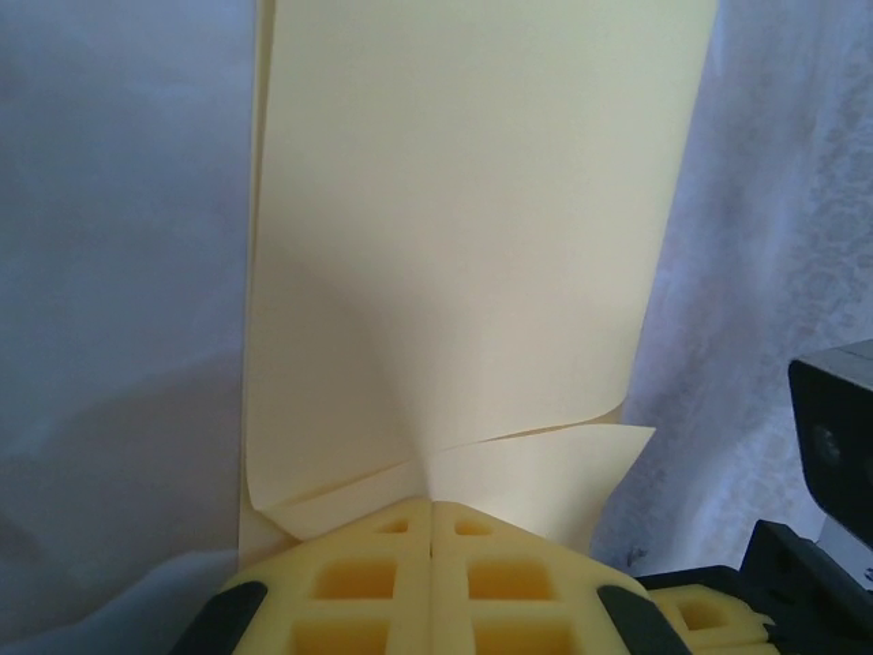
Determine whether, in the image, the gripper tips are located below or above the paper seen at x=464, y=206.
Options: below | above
below
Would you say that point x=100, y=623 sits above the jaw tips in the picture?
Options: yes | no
no
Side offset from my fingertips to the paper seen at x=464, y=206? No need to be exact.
5 mm right.
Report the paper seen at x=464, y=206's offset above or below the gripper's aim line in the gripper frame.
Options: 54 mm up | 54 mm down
54 mm up
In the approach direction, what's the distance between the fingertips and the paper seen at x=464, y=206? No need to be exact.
11 mm.
